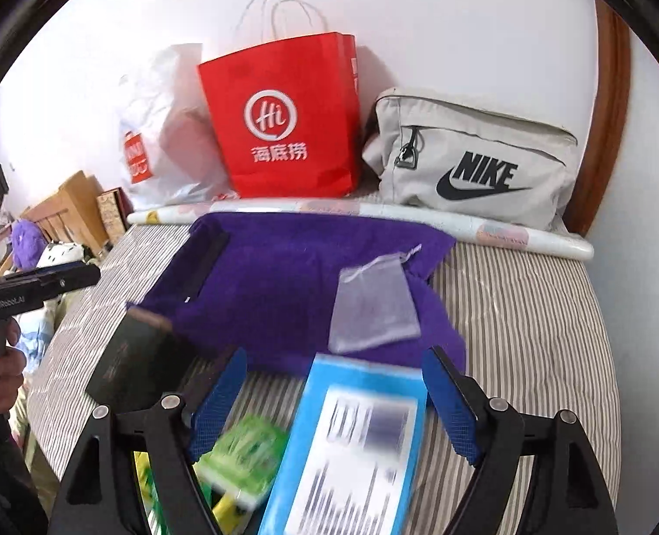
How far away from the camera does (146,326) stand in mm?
224

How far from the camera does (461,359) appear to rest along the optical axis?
20.4 centimetres

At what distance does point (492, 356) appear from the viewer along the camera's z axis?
231 mm

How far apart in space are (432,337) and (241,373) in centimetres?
18.1

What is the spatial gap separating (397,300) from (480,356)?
0.108m

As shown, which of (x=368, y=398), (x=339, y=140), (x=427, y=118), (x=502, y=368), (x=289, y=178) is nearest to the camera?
(x=368, y=398)

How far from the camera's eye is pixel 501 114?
270 millimetres

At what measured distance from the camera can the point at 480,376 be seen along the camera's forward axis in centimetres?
21.9

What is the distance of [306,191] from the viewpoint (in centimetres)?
43.9

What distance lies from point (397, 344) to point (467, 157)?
0.854 feet

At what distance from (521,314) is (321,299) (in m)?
0.244

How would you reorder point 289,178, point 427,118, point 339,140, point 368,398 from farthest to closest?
point 289,178
point 339,140
point 427,118
point 368,398

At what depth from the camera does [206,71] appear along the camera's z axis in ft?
1.001

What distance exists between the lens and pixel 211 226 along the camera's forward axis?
0.388m

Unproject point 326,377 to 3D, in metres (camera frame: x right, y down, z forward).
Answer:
(-0.002, 0.079, 0.182)

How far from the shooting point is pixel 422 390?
0.167m

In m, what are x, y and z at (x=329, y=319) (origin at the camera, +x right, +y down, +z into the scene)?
(0.000, 0.054, 0.276)

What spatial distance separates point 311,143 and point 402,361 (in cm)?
32.6

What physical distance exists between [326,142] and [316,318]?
25.9 centimetres

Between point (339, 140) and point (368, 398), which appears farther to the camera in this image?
point (339, 140)

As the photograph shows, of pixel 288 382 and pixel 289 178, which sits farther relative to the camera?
pixel 289 178

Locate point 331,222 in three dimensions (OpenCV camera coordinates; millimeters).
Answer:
(3, -61, 354)

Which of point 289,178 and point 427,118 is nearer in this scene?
point 427,118
